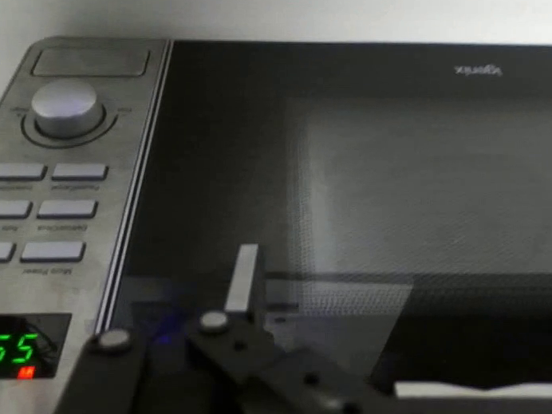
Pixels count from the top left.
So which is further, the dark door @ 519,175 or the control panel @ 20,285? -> The dark door.
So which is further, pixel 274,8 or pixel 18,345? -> Pixel 274,8.
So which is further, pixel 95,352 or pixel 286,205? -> Pixel 286,205.
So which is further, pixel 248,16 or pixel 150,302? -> Pixel 248,16.
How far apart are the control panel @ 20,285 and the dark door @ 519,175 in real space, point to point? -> 22.2 cm.
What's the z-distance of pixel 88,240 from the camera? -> 22.6 cm.
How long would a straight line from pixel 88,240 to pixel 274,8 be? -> 18.3 cm.
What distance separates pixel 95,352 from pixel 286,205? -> 14.6 cm.
